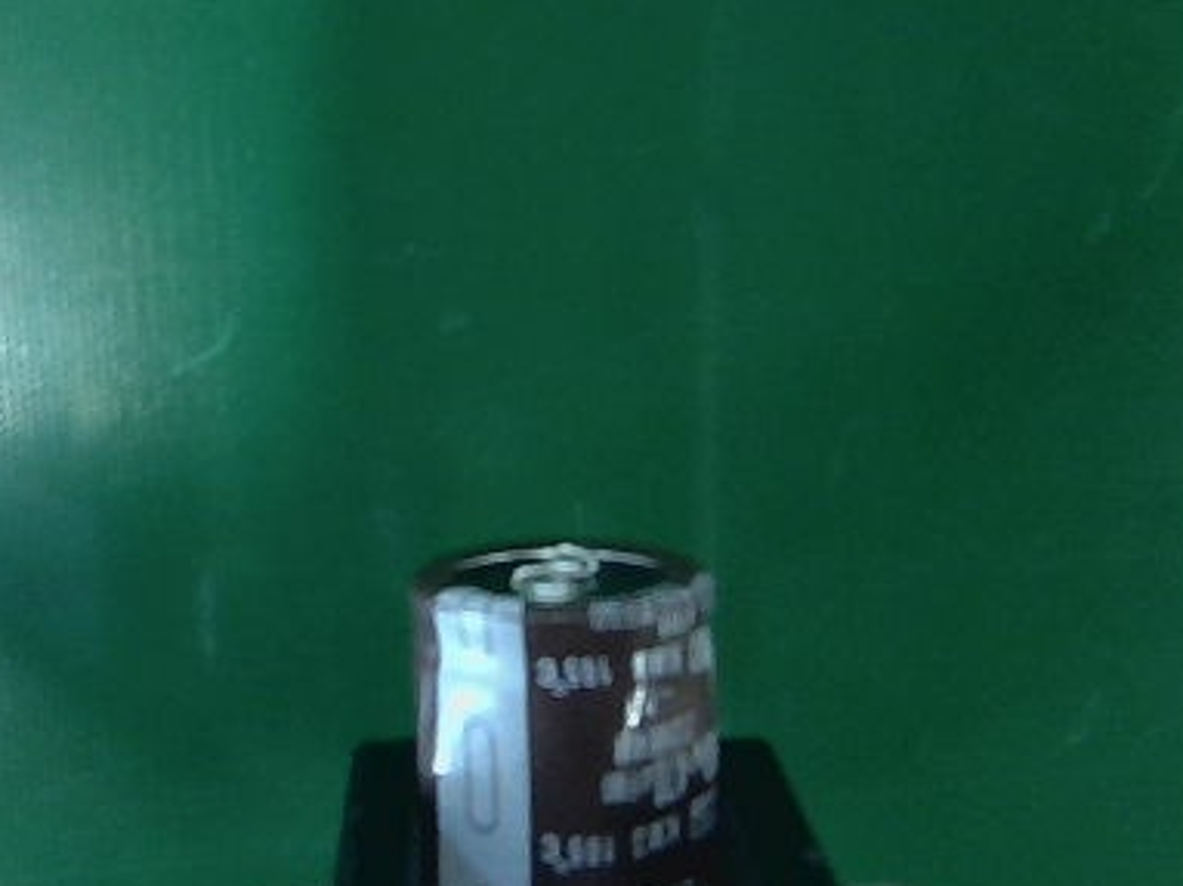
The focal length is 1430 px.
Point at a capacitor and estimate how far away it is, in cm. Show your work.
Position in the image: (569, 776)
Edges: (422, 800), (718, 797)
Size in the image = sqrt((718 - 422)^2 + (800 - 797)^2) = 296 px
Physical size ≈ 2.8 cm
Depth = focal length * physical size / size in the image = 1430 * 2.8 / 296 = 13.5 cm
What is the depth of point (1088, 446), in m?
0.18
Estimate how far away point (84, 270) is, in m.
0.16
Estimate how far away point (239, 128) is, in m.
0.16
